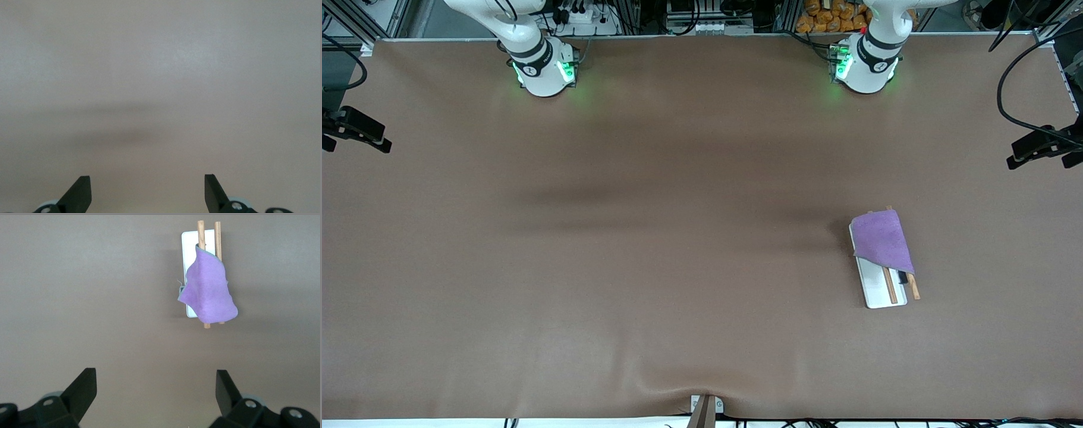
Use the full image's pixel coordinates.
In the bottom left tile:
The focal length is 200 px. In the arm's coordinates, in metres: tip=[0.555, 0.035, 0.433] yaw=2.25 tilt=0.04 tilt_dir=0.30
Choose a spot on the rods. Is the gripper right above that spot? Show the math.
Rods: at (201, 231)
Spot straight below the gripper: (169, 306)
Offset right in the picture: about 0.074 m
Offset up in the picture: about 0.181 m
Picture right, in the arm's axes = (cos(yaw), sin(yaw)) = (cos(2.25), sin(2.25)) = (-0.628, 0.778)
Picture up, in the arm's axes = (-sin(yaw), cos(yaw)) = (-0.778, -0.628)
Move = offset right * picture right + offset up * picture up = 0.074 * (-0.628, 0.778) + 0.181 * (-0.778, -0.628) = (-0.187, -0.056) m
Target = tip + move = (0.555, 0.035) + (-0.187, -0.056) = (0.368, -0.021) m
Distance to move = sqrt((-0.187)^2 + (-0.056)^2) = 0.195 m
Lined up (within 0.02 m)? 0.195 >= 0.02, so no
